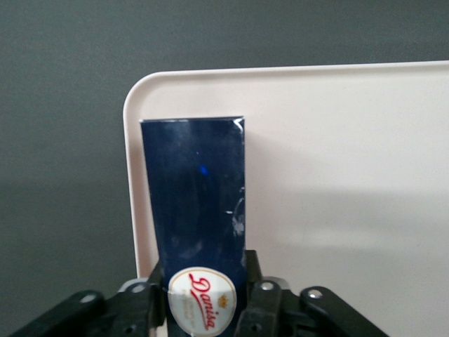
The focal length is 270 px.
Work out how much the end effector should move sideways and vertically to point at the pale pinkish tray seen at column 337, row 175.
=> right: 10.2 cm, up: 4.0 cm
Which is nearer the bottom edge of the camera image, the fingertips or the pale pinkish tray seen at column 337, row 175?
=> the fingertips
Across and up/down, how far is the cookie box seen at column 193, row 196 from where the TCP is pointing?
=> left: 0.1 cm, up: 5.1 cm
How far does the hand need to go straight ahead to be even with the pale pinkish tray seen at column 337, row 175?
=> 6.2 cm
